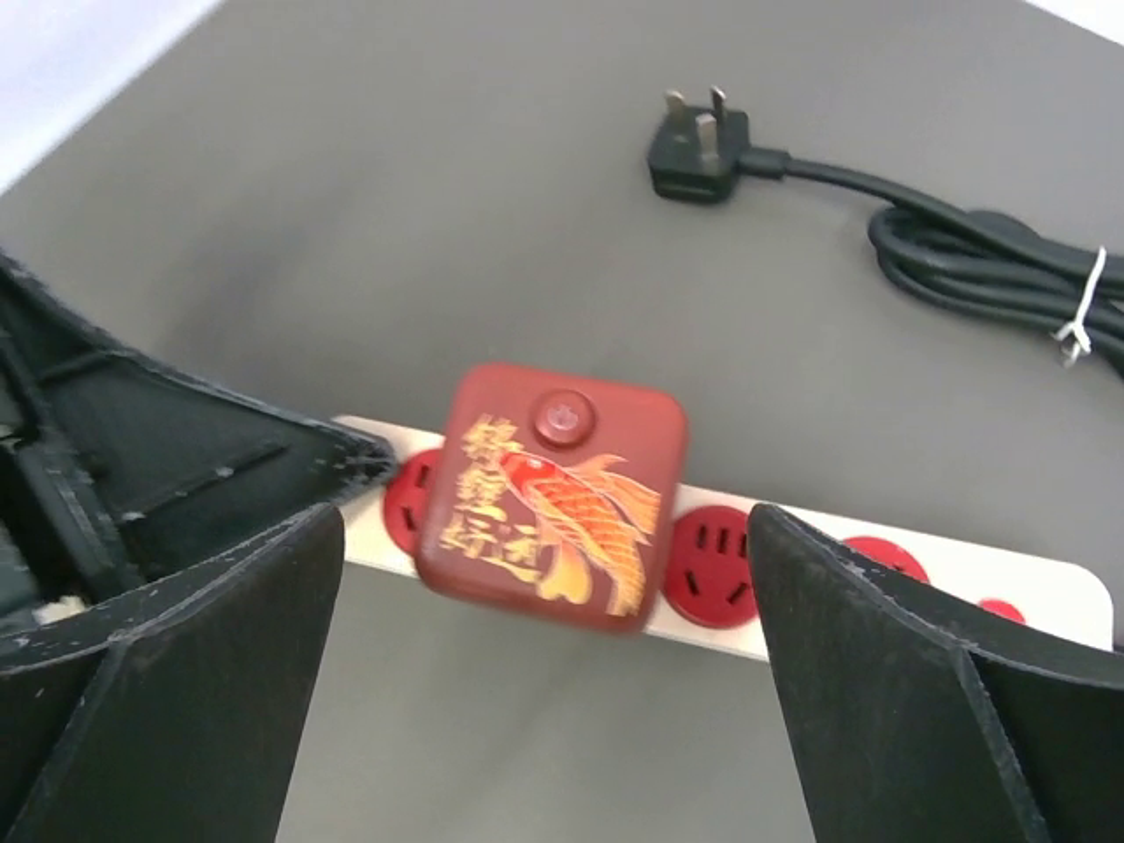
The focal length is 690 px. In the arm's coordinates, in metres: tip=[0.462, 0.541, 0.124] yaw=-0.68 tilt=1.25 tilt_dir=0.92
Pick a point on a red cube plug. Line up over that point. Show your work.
Red cube plug: at (554, 483)
Spot straight below the gripper: (546, 525)
Gap right in the image ≈ 0.002 m
Gap up in the image ≈ 0.009 m
Image right, in the arm's axes = (cos(yaw), sin(yaw)) = (cos(-0.68), sin(-0.68)) = (0.778, -0.629)
Image up, in the arm's axes = (-sin(yaw), cos(yaw)) = (0.629, 0.778)
Move = gap right × image right + gap up × image up = 0.002 × (0.778, -0.629) + 0.009 × (0.629, 0.778) = (0.007, 0.006) m
Goal = tip + move = (0.462, 0.541) + (0.007, 0.006) = (0.469, 0.547) m
Length of the move = √(0.007² + 0.006²) = 0.009 m
Lined up to begin with (within 0.02 m)? 0.009 < 0.02, so yes
